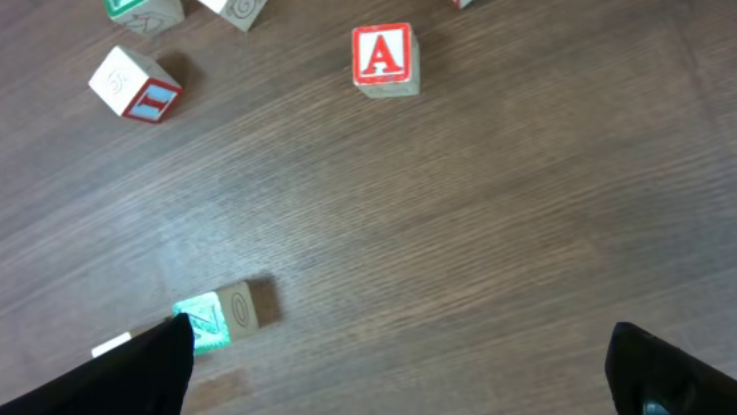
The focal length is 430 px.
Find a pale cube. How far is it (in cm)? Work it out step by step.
Position in the image: (385, 44)
Edges: (386, 24), (386, 97)
Size in the image = 97 - 24 = 73 px
Real size ≈ 3.7 cm
Distance = focal length * real size / size in the image = 430 * 3.7 / 73 = 21.8 cm
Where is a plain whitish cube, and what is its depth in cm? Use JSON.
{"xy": [131, 84], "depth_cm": 24.3}
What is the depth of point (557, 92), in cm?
22.6
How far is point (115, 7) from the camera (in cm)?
24.7
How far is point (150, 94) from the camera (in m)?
0.252
